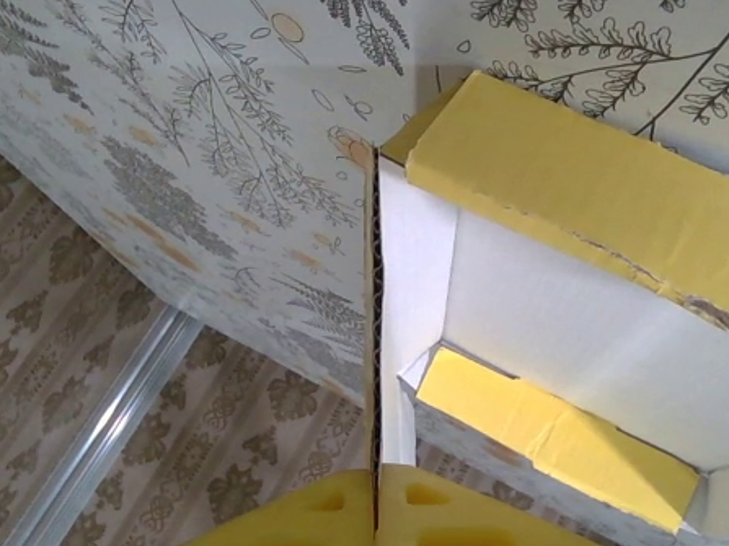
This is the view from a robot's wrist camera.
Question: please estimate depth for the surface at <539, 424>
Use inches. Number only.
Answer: 11

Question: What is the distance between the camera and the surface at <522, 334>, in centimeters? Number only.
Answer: 23

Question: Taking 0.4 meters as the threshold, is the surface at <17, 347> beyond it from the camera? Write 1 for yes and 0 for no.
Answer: 1

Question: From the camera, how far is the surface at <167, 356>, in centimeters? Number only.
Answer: 82

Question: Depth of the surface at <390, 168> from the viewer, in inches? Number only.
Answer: 5

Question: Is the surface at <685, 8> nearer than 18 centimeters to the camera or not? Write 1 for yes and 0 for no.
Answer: 1

